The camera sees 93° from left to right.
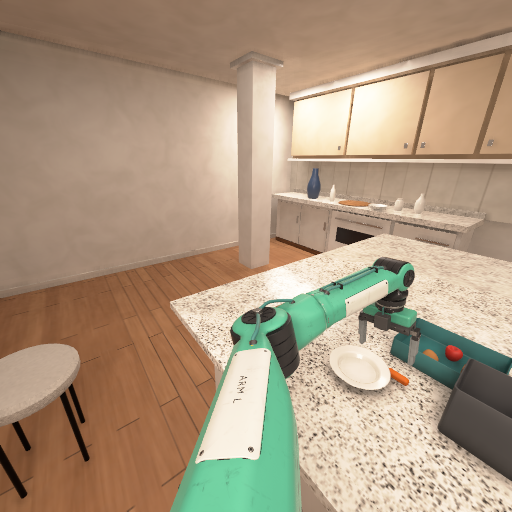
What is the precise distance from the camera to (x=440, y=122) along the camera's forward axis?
2.688 m

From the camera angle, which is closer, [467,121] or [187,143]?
[467,121]

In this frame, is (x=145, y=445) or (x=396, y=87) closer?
(x=145, y=445)

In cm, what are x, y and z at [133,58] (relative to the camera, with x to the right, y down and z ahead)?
(-147.9, -238.5, 294.4)

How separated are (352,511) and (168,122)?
13.370 ft

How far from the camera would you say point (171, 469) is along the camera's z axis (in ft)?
4.292

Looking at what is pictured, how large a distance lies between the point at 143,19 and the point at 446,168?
3.631 meters

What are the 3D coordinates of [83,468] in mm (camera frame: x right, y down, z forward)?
(-924, 1139, 1307)

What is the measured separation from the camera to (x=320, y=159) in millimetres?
4019

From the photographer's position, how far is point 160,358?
203.7cm

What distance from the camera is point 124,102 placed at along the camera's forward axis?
308.3 cm

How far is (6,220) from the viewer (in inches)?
108.31

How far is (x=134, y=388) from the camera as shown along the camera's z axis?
1767 mm

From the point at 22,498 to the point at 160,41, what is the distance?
3.640m

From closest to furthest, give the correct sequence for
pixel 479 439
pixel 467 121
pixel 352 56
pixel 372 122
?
1. pixel 479 439
2. pixel 467 121
3. pixel 352 56
4. pixel 372 122

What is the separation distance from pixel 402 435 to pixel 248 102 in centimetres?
338.0

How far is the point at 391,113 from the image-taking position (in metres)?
3.047

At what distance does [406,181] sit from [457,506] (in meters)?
3.818

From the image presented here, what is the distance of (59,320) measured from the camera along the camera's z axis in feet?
8.178

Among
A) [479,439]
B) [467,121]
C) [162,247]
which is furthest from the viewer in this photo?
[162,247]

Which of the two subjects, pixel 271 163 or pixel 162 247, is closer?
pixel 271 163

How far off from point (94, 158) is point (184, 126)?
4.282 feet

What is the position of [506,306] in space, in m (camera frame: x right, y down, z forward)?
(1.043, 0.210, 1.015)
